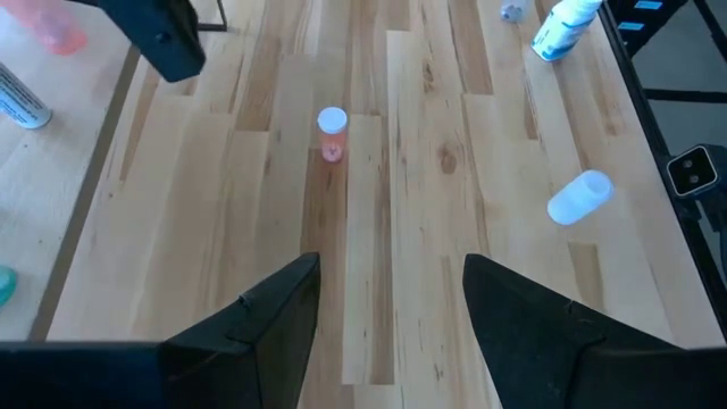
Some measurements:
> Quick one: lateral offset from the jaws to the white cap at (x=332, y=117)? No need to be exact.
4 centimeters left
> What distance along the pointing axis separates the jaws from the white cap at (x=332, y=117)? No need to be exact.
~25 centimeters
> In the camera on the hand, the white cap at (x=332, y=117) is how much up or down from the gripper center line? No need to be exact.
2 centimeters up
